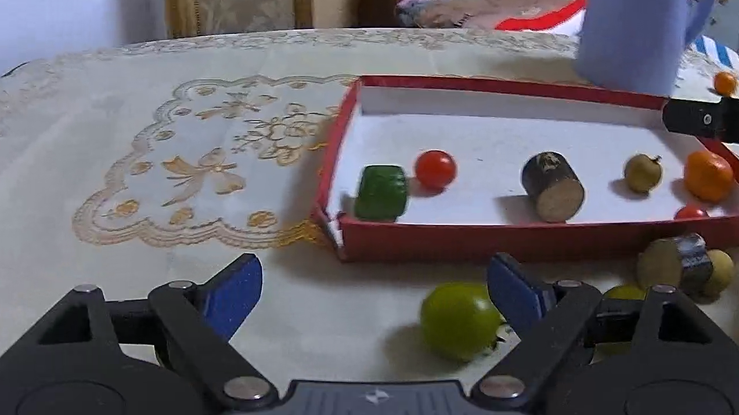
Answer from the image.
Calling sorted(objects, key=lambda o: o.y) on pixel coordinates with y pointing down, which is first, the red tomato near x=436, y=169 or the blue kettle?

the blue kettle

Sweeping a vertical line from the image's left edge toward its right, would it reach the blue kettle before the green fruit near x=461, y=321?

no

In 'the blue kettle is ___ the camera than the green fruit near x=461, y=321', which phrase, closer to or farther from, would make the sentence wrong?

closer to

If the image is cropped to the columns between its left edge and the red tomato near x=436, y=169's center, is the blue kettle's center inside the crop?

no

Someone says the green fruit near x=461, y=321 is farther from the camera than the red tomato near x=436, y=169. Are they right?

no

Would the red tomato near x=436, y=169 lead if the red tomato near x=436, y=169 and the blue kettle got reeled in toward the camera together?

yes

